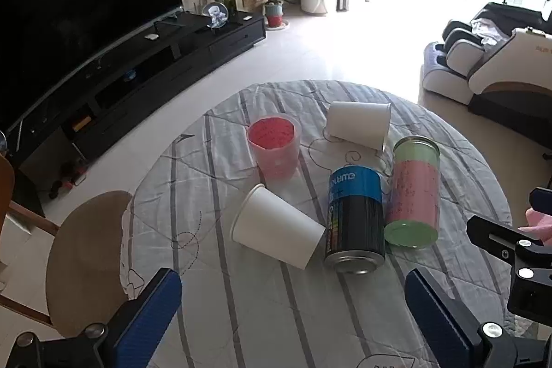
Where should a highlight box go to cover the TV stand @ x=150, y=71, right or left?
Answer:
Left.
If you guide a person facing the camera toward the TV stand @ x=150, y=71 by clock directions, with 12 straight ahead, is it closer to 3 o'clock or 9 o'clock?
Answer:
3 o'clock.
